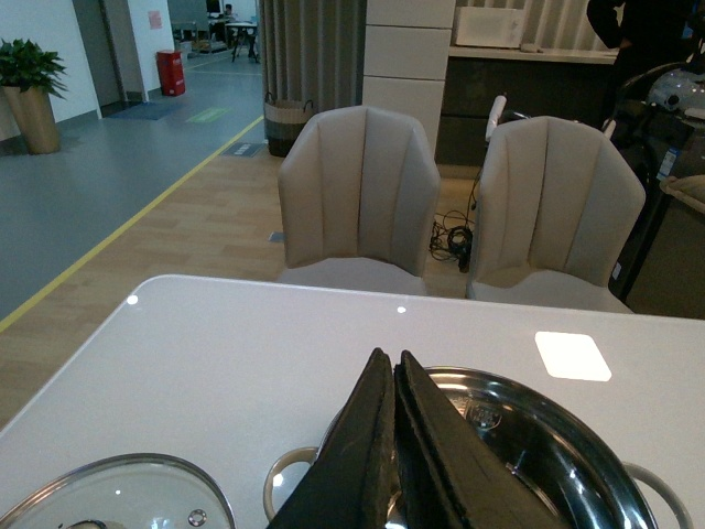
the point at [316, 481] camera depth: 6.3 centimeters
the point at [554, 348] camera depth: 66.2 centimeters
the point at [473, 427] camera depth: 40.3 centimeters
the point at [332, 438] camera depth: 7.1 centimeters
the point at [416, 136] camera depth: 128.2 centimeters
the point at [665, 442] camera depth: 52.6 centimeters
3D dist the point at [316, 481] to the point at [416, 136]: 130.6 centimeters
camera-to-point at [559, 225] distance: 135.2 centimeters
